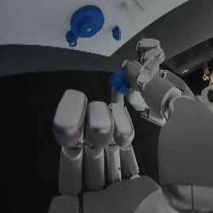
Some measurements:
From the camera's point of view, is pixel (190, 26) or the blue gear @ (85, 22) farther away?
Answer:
Pixel (190, 26).
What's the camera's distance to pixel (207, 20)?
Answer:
25.2cm.
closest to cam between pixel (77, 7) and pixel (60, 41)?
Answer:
Pixel (77, 7).
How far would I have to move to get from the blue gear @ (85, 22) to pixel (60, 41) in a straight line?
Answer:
7.6cm.
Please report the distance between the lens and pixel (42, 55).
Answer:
24.5cm.
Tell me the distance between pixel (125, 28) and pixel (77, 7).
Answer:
13.6cm.
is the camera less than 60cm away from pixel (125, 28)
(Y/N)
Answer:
Y.
